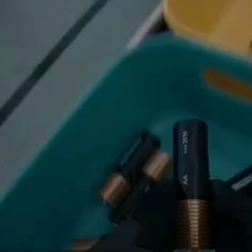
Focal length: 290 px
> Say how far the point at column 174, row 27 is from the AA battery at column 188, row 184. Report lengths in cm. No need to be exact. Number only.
9
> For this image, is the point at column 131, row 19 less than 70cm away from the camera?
nope
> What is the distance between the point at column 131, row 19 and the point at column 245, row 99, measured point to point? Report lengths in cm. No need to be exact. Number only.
141
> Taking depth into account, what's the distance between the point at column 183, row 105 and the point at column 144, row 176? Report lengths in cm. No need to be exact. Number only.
5
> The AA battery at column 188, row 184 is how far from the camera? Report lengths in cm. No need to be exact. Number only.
9
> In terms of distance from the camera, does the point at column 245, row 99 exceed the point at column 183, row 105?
nope
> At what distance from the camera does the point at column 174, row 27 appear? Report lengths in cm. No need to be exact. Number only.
15
